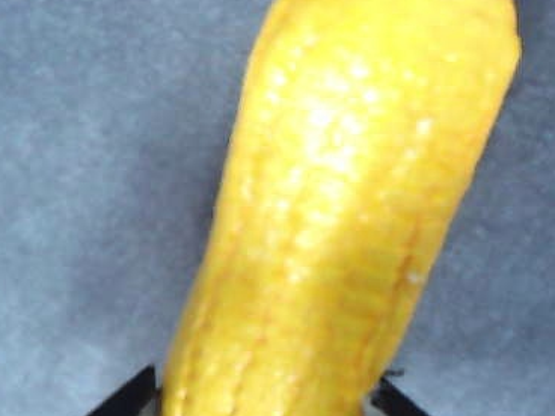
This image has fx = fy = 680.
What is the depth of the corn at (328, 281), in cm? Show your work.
Actual size ≈ 3.7 cm
Opposite edges: (209, 234), (411, 315)
Size in pixels = sqrt((411 - 209)^2 + (315 - 234)^2) = 218 px
Distance from the camera = focal length * actual size / size in pixels = 680 * 3.7 / 218 = 11.5 cm
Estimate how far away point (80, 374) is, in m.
0.150
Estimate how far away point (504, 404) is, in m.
0.148
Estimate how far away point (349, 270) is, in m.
0.109
